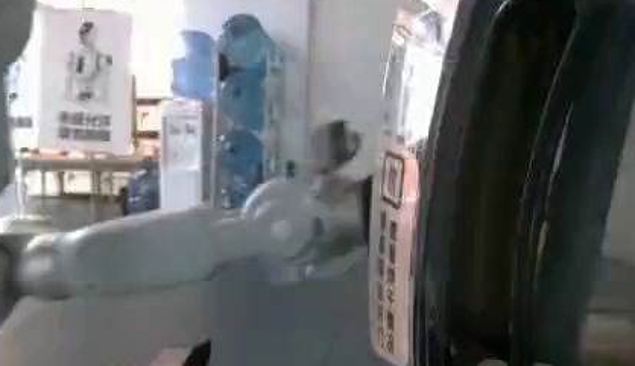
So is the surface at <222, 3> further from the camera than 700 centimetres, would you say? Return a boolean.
False

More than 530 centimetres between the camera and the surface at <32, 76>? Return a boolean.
False

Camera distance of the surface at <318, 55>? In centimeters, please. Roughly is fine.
370 centimetres

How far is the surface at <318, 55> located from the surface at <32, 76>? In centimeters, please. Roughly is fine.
189 centimetres

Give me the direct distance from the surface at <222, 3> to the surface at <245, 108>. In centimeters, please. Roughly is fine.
92 centimetres

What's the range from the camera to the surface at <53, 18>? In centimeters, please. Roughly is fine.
323 centimetres

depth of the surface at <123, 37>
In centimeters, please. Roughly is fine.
344 centimetres

